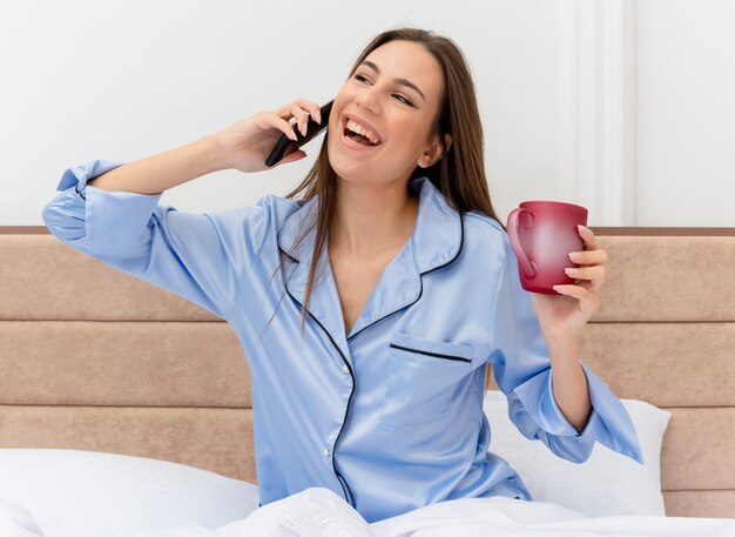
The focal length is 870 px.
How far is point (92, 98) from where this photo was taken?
206cm

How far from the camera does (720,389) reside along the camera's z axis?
1.97 m

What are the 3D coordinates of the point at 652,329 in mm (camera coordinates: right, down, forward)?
(640, 137, 1959)

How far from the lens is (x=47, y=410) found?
6.43 feet

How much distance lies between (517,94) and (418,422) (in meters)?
0.92

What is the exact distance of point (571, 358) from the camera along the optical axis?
1403 mm

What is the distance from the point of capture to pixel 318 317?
4.91ft

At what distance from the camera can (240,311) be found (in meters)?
1.55

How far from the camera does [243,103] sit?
205 cm

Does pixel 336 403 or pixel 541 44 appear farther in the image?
pixel 541 44

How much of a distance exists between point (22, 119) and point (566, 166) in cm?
129

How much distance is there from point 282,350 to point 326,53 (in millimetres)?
843

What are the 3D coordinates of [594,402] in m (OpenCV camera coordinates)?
(0.38, 0.22, 1.45)

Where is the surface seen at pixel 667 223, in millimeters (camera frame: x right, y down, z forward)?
(719, -107, 2090)

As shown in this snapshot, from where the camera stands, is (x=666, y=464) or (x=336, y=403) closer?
(x=336, y=403)

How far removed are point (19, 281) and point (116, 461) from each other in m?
0.59

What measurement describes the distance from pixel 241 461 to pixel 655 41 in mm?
1370

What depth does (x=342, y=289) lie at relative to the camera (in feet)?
5.11

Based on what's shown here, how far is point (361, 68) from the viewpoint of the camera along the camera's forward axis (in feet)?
5.02

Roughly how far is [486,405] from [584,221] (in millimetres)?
734

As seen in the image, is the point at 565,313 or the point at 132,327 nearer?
the point at 565,313
